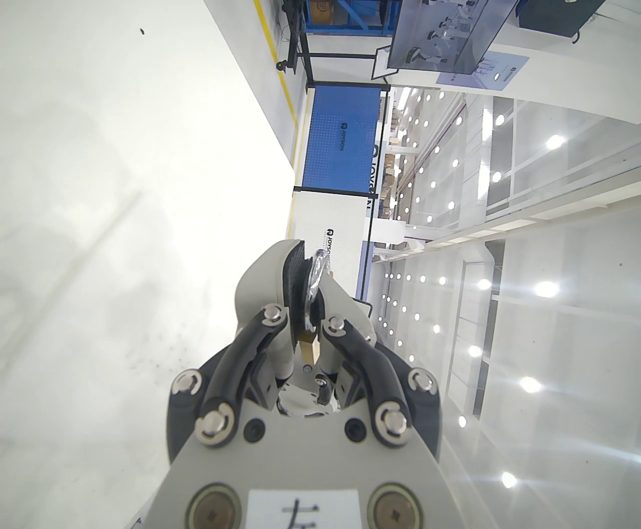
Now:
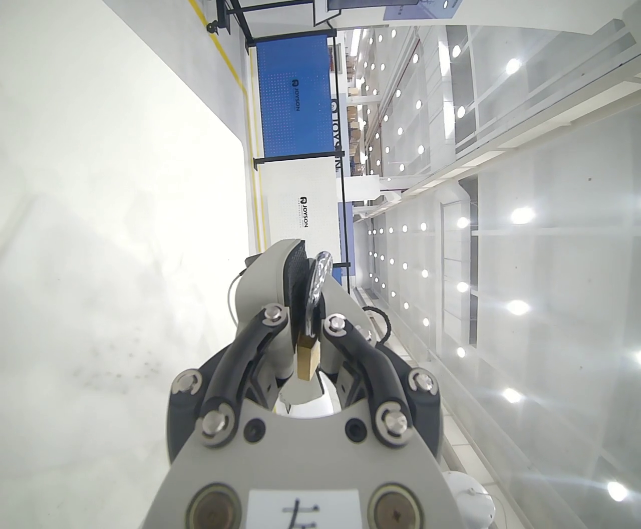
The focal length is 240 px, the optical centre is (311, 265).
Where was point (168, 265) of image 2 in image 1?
[217, 272]
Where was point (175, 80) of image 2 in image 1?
[259, 113]
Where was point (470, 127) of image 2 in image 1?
[504, 193]
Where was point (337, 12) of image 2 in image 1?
[395, 70]
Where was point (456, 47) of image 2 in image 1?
[501, 116]
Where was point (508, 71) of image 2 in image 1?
[549, 146]
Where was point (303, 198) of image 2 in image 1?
[330, 230]
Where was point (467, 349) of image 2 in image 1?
[469, 420]
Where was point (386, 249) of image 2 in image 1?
[401, 295]
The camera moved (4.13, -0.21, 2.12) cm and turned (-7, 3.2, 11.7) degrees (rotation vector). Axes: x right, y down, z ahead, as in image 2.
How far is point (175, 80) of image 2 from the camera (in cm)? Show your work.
Same point in image 1: (259, 113)
Lens distortion: too large to triangulate
Depth by eye ≈ 35.0 cm
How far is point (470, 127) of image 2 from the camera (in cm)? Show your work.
Same point in image 1: (504, 193)
Lens distortion: too large to triangulate
Depth by eye ≈ 518.0 cm
